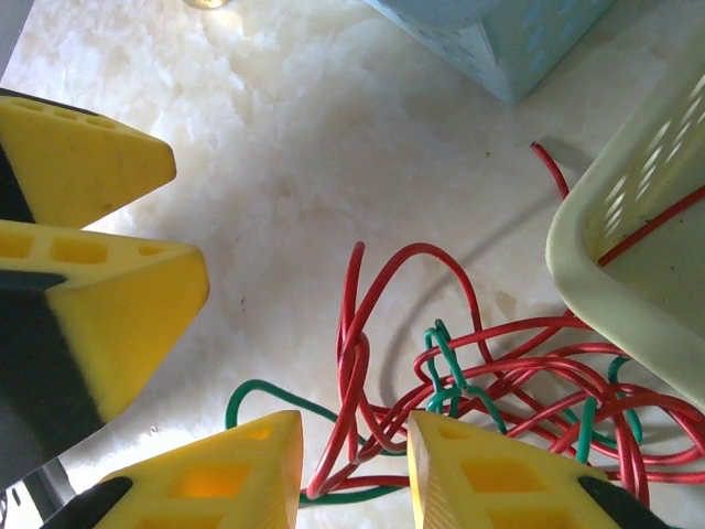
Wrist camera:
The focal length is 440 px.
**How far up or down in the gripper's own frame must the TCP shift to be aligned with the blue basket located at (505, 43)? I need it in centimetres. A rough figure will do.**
up: 8

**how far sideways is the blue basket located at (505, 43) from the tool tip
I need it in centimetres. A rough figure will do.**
right: 5

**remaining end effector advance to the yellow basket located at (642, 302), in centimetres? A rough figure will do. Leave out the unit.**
1

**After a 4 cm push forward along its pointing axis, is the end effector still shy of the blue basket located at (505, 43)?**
yes

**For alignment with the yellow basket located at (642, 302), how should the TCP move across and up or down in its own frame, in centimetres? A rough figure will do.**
right: 6 / up: 3

